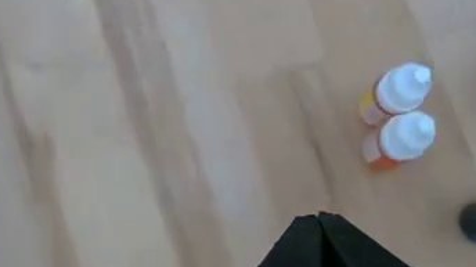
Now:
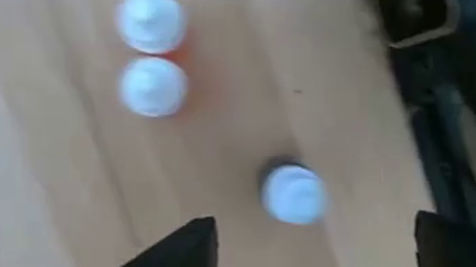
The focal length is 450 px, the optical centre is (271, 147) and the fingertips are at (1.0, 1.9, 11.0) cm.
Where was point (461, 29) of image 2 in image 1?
out of view
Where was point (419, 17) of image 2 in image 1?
out of view
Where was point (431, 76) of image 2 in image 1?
out of view
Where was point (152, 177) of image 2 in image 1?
[373, 220]
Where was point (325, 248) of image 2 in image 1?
out of view
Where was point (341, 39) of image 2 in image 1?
out of view
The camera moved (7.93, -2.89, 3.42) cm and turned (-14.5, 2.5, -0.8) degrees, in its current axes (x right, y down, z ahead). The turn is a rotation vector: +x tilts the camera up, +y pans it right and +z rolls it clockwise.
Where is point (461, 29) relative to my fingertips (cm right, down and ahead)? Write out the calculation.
Same point in image 1: out of view, so can't triangulate
Depth by eye ≈ 12.5 cm
Right of the camera = (x - centre x) · depth / focal length = (461 - 271) · 12.5 / 450 = 5.3 cm
Down from the camera = (y - centre y) · depth / focal length = (29 - 147) · 12.5 / 450 = -3.3 cm
From the fingertips = (right, down, depth) - fingertips = (5.3, -3.3, 12.5) - (1.0, 1.9, 11.0) = (4.3, -5.2, 1.5) cm
Between the fingers? no
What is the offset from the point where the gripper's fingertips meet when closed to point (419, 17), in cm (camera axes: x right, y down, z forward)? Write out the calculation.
Same point in image 1: out of view, so can't triangulate
Depth by eye ≈ 13.8 cm
Right of the camera = (x - centre x) · depth / focal length = (419 - 271) · 13.8 / 450 = 4.5 cm
Down from the camera = (y - centre y) · depth / focal length = (17 - 147) · 13.8 / 450 = -4.0 cm
From the fingertips = (right, down, depth) - fingertips = (4.5, -4.0, 13.8) - (1.0, 1.9, 11.0) = (3.5, -5.9, 2.8) cm
Between the fingers? no
